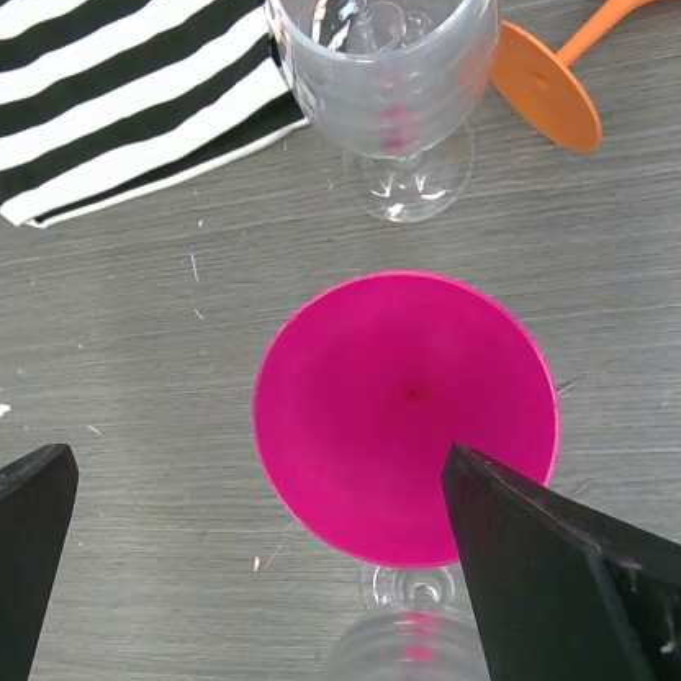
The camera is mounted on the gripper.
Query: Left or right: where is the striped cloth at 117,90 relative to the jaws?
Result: Left
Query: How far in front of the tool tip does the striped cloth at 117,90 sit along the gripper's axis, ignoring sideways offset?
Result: ~27.8 cm
